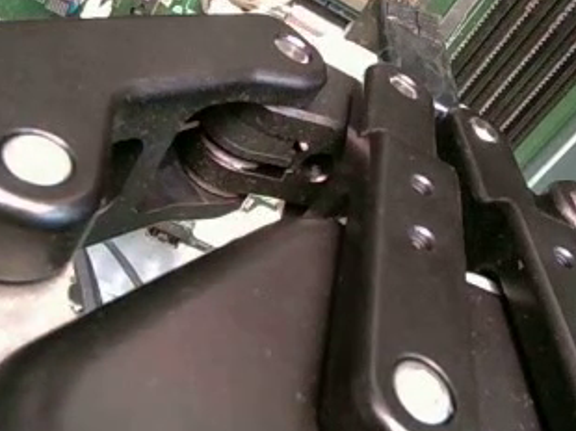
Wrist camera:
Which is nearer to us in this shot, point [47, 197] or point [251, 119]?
Point [47, 197].

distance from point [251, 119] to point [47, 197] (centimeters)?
4.6cm.

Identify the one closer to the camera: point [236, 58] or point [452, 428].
Point [452, 428].

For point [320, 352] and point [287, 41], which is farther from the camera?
Point [287, 41].

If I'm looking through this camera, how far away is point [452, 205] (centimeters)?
9.7cm.

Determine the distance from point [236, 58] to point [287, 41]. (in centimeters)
1.3cm.

